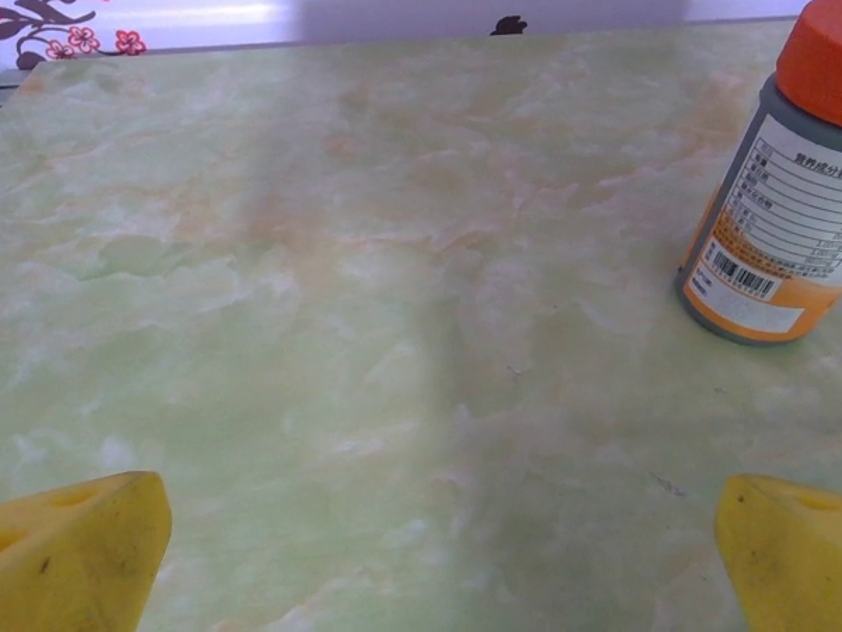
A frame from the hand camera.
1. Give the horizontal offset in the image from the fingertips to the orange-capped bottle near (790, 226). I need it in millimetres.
Right 107 mm.
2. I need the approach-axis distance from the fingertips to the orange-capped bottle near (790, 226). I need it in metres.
0.091 m.
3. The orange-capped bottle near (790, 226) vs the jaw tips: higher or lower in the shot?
Higher.
